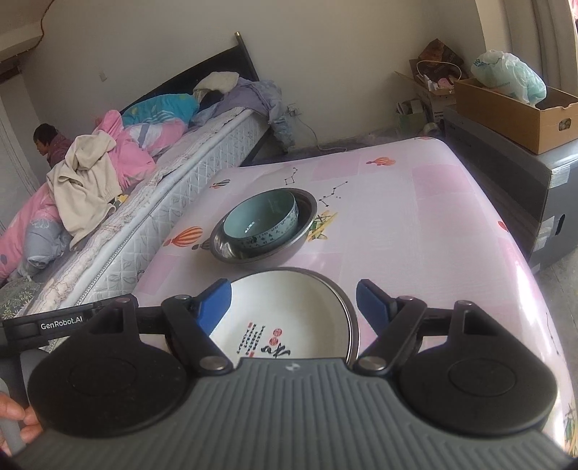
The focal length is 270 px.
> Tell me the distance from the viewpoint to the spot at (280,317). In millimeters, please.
283mm
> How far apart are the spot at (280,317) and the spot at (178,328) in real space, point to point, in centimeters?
22.7cm
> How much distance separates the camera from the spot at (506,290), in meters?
0.209m
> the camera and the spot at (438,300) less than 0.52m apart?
yes
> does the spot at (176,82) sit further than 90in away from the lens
no
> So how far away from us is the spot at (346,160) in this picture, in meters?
0.563m
